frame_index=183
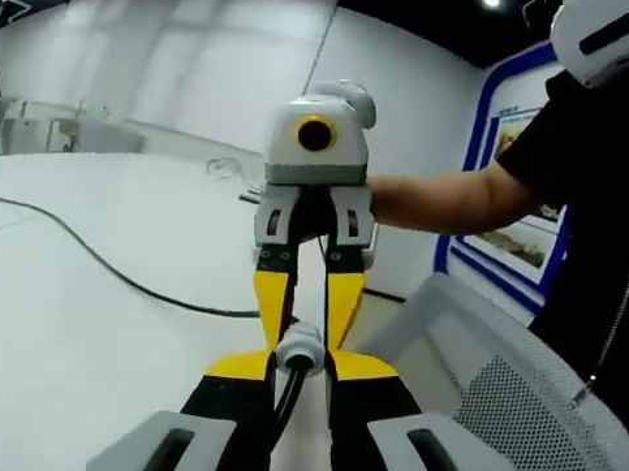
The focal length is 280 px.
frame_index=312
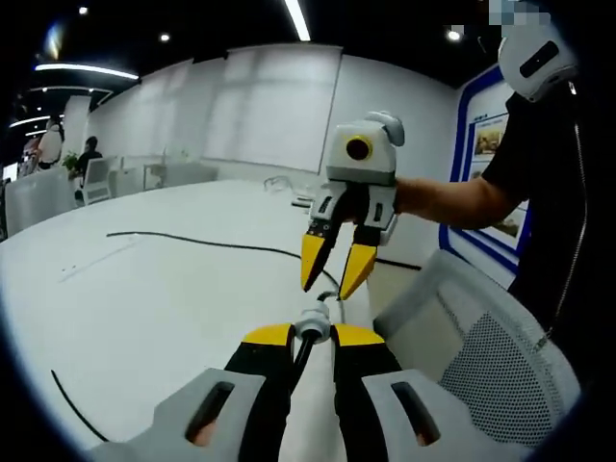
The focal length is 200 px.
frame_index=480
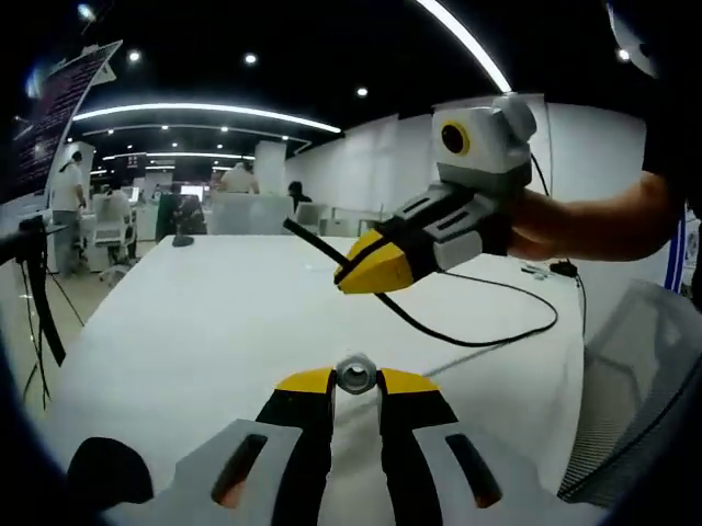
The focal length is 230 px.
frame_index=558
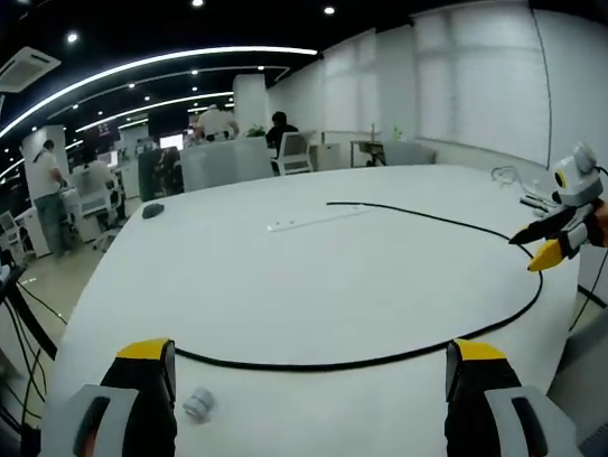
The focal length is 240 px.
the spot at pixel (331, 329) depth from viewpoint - 0.9 feet
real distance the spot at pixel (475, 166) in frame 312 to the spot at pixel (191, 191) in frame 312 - 7.7 feet
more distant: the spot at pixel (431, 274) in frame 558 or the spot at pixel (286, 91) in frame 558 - the spot at pixel (286, 91) in frame 558
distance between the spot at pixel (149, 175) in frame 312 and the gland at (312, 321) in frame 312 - 11.7 feet
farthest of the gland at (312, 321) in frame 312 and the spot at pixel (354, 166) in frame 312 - the spot at pixel (354, 166) in frame 312
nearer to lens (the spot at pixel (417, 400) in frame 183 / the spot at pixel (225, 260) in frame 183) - the spot at pixel (417, 400) in frame 183
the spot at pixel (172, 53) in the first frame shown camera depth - 6.9 feet
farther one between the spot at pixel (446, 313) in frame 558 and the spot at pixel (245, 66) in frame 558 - the spot at pixel (245, 66) in frame 558
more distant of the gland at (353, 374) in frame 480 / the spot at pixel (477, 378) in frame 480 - the spot at pixel (477, 378) in frame 480
